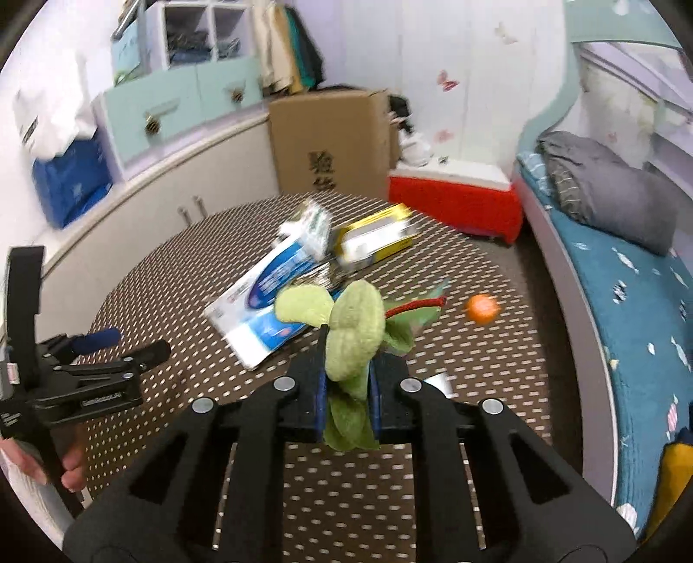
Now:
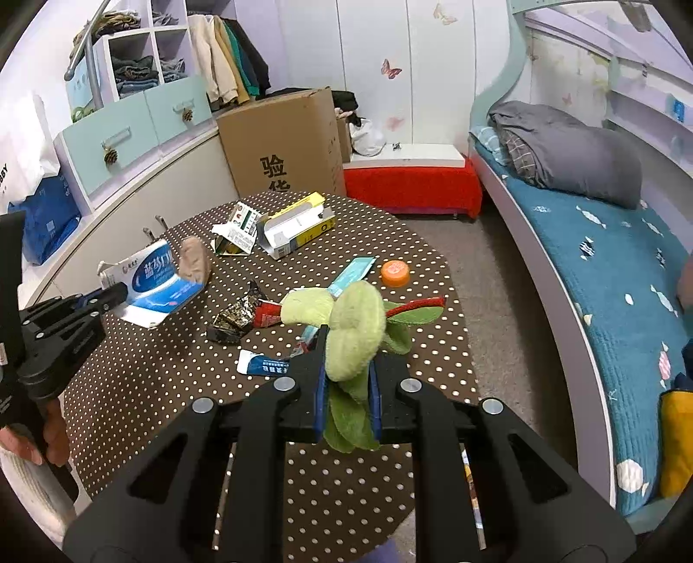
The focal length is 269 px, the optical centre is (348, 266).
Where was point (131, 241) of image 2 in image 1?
[163, 219]
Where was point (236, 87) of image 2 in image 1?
[290, 75]
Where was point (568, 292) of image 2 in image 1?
[599, 334]
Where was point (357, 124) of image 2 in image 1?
[408, 133]
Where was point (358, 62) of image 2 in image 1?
[415, 69]
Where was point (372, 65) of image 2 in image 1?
[428, 74]
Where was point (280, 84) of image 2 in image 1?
[334, 80]
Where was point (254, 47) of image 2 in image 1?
[313, 38]
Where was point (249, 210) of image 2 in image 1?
[317, 212]
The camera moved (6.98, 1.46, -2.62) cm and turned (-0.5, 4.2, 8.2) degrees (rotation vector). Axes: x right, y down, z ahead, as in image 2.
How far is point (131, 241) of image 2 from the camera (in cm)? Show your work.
Same point in image 1: (163, 219)
Lens distortion: too large to triangulate
Depth by eye ≈ 59.9 cm
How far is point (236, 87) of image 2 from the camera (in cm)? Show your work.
Same point in image 1: (290, 75)
Lens distortion: too large to triangulate
Depth by eye ≈ 96.9 cm
